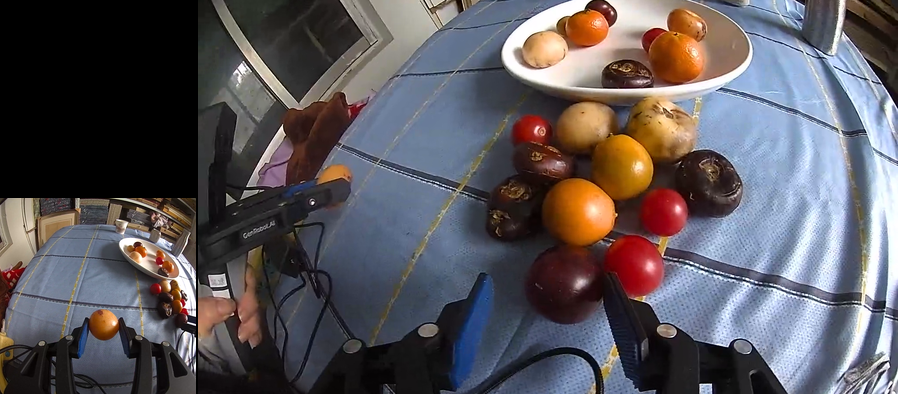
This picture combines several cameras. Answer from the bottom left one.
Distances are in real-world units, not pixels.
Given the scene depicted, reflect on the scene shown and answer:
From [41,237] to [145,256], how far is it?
1.437m

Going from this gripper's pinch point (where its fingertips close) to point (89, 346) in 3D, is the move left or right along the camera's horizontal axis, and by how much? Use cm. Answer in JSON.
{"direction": "left", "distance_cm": 2.4}

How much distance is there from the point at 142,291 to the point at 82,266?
7.14 inches

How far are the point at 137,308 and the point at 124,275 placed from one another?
10.2 cm

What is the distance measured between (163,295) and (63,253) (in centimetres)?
33.7

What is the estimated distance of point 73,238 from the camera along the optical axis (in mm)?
362

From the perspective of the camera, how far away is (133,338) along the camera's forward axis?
0.248 ft

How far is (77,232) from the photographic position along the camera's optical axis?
415mm

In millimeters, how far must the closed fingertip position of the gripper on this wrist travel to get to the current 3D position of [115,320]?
27

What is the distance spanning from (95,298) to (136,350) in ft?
0.488

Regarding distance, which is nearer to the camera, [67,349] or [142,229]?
[67,349]

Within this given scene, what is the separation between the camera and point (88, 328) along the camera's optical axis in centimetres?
11.0

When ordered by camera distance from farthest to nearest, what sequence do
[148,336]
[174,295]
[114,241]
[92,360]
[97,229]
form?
[97,229] → [114,241] → [174,295] → [148,336] → [92,360]

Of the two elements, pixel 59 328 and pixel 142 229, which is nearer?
pixel 59 328

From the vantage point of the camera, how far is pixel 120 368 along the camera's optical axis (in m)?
0.126

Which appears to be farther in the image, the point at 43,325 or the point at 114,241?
the point at 114,241

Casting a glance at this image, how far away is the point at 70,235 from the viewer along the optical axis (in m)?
0.385

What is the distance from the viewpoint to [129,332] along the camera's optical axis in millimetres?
85

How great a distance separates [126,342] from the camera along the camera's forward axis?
7.5cm

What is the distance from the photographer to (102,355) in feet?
0.462

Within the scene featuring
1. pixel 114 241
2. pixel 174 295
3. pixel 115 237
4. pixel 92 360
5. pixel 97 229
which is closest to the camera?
pixel 92 360

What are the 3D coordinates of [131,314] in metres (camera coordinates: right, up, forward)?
(0.072, -0.039, 0.186)

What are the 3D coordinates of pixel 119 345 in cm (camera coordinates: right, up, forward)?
(3.9, -9.1, 15.2)

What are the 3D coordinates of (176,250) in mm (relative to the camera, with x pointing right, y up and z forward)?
(479, 291, 367)

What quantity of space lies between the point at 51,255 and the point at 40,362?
0.327 meters

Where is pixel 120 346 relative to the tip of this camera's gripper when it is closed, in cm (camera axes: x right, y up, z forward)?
(3.3, -5.7, 2.0)

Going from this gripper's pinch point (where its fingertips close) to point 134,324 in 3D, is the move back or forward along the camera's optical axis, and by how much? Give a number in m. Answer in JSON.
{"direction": "forward", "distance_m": 0.045}
